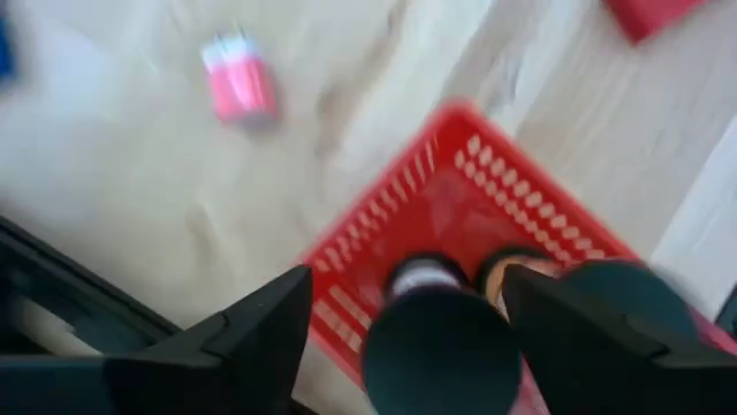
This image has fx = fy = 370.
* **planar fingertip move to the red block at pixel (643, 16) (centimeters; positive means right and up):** +12.3, +8.3
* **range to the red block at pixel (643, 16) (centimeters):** 18.2
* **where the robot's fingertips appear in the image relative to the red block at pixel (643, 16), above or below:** below
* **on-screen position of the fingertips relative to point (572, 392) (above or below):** above
